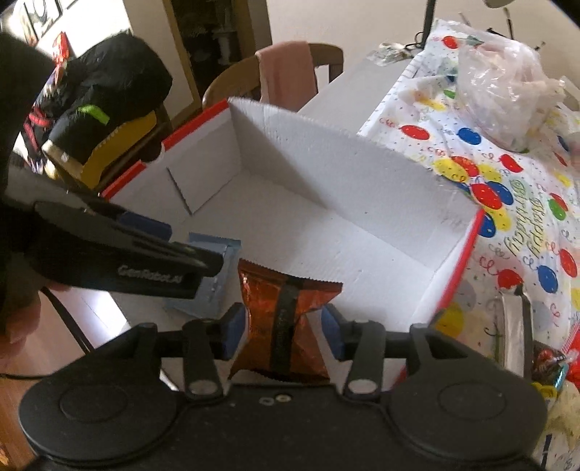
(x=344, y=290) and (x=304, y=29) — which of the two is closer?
(x=344, y=290)

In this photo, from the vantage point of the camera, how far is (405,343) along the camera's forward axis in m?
0.08

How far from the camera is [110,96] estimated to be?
1077mm

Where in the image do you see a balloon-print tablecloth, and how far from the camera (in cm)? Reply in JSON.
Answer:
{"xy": [508, 203], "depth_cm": 27.9}

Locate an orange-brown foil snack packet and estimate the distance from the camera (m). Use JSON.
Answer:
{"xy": [286, 315], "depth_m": 0.190}

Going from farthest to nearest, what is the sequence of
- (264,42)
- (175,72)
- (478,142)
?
(264,42) → (175,72) → (478,142)

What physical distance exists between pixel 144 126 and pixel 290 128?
1.62 meters

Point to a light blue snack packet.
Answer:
(214, 279)

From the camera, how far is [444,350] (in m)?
0.07

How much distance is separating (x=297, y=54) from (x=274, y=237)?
0.55 meters

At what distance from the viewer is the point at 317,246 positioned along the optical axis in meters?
0.28

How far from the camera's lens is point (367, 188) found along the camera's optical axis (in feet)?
0.77

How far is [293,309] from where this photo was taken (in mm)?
192

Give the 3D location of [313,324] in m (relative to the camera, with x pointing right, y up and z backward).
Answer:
(0.026, -0.070, -0.234)

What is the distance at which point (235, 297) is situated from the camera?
10.10 inches

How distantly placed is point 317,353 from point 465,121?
1.530 feet

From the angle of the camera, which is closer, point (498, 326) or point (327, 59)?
point (498, 326)

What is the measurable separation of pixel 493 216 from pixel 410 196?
177 millimetres

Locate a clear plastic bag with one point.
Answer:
(504, 83)

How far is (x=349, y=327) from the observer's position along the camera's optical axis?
9.7 cm

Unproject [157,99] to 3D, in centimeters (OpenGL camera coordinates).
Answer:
(-79.6, 92.6, -138.6)
